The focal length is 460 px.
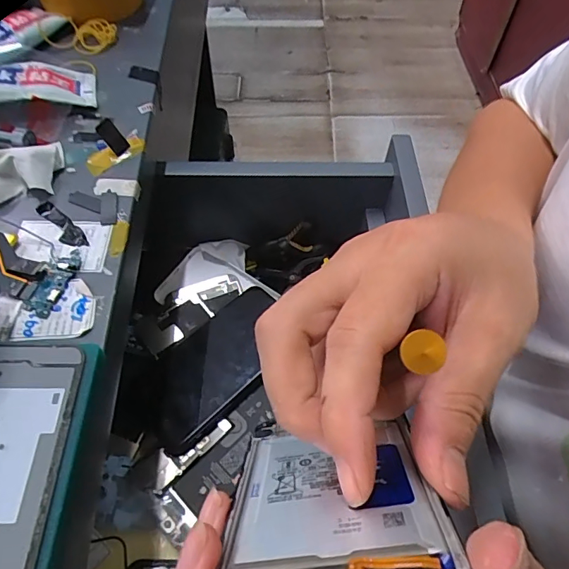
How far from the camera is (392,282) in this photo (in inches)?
6.48

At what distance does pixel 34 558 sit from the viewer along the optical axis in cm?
18.5

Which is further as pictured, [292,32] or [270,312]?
[292,32]

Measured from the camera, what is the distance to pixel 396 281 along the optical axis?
0.165 m

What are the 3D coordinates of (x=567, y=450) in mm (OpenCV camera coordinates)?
(135, 79, 217)

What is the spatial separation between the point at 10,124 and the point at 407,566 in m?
0.386

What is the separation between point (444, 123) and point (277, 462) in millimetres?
1514

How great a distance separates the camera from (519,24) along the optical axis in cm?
129.6

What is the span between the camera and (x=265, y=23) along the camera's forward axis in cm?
198.6

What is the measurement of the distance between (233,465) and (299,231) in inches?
8.70

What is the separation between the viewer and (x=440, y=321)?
7.04 inches

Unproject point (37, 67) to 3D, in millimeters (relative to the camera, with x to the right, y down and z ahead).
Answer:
(-198, -174, 368)

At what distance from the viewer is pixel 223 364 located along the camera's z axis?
391 mm

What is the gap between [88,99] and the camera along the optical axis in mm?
374

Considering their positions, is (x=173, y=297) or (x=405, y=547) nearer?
(x=405, y=547)

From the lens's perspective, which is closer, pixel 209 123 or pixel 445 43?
pixel 209 123

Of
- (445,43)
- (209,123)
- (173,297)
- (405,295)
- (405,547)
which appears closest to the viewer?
(405,547)

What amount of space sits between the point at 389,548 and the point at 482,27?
1604 mm

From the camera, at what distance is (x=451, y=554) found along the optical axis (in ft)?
0.400

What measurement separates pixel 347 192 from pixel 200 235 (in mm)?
154

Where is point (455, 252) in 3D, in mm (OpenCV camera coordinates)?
(66, -12, 175)

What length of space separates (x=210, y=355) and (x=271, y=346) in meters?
0.246

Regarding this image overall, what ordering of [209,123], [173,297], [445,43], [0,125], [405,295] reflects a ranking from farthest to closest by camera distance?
[445,43] > [209,123] > [173,297] > [0,125] > [405,295]
